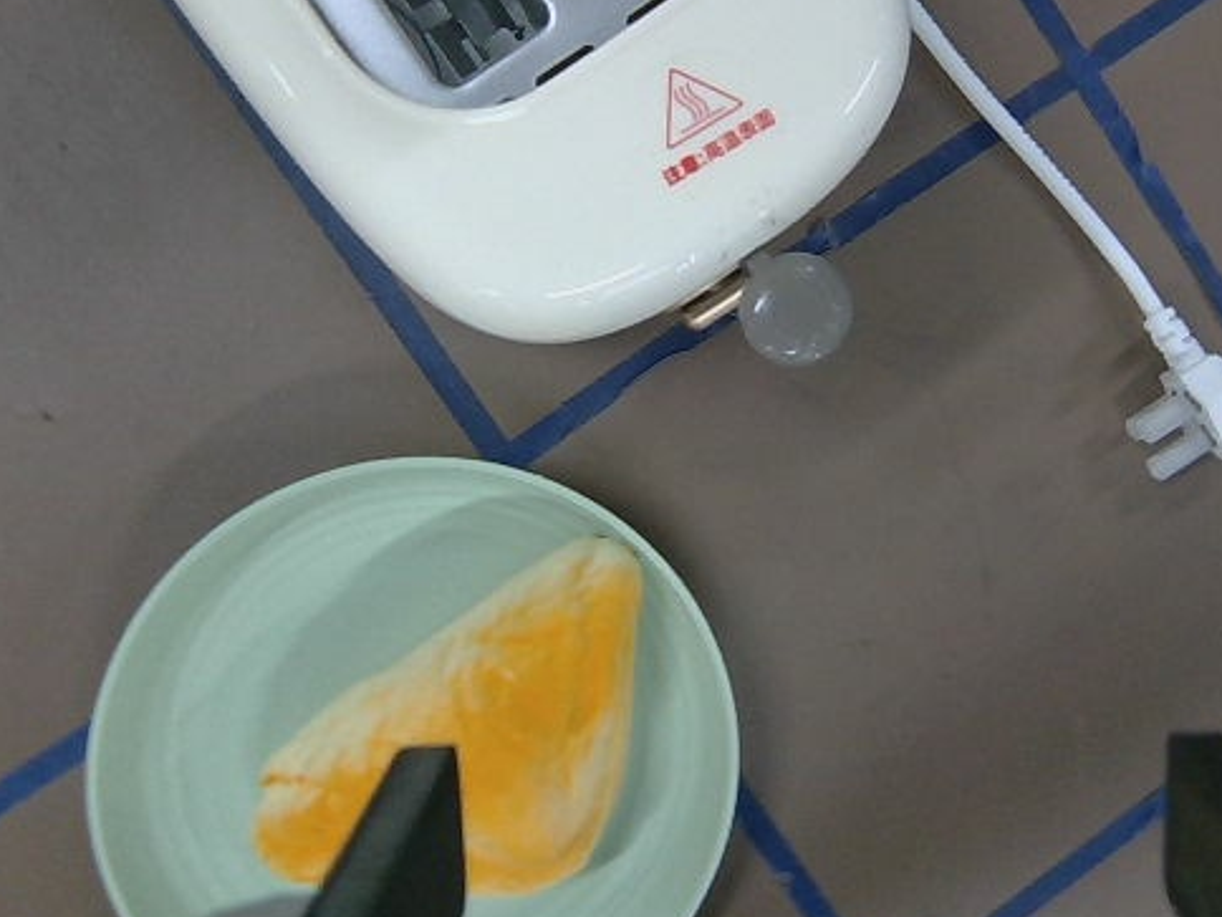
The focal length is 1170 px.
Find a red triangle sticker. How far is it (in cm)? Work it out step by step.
Location: (695, 104)
Edge pixels: (667, 108), (741, 108)
Span in the image = 741 - 667 = 74 px
Physical span ~ 1.5 cm
Depth = focal length * physical span / span in the image = 1170 * 1.5 / 74 = 23.7 cm
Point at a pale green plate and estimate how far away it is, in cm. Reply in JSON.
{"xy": [329, 577], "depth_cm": 37.7}
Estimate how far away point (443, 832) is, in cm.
13.5
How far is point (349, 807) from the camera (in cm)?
34.6
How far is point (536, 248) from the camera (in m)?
0.233
